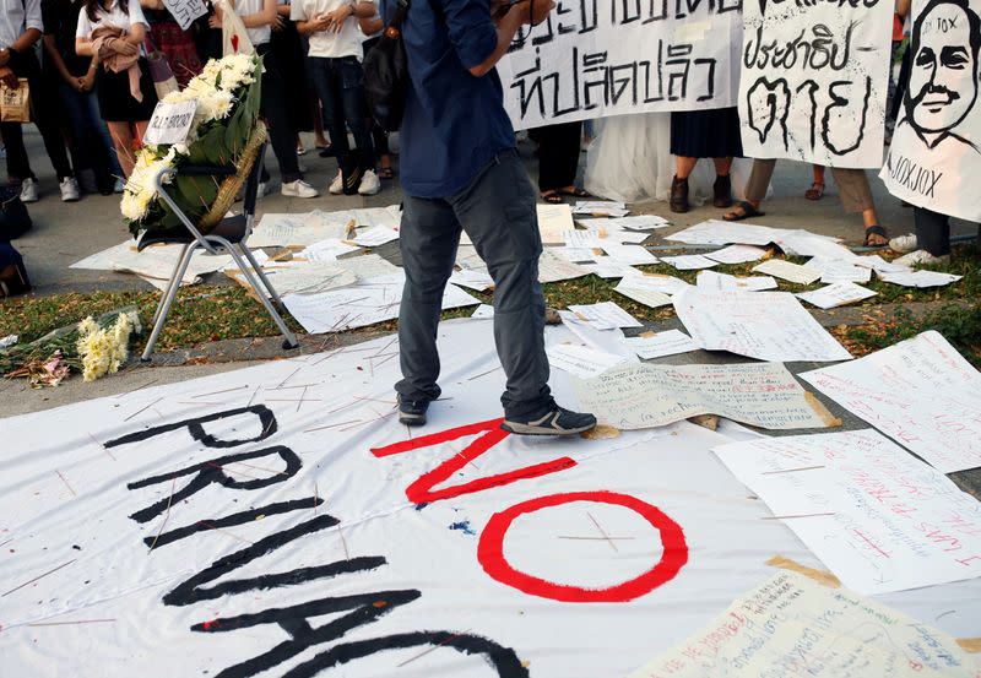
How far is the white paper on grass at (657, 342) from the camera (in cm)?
348.0
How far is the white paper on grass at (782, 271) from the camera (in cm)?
431.6
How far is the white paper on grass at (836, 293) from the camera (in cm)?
393.6
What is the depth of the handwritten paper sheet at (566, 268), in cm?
446.9
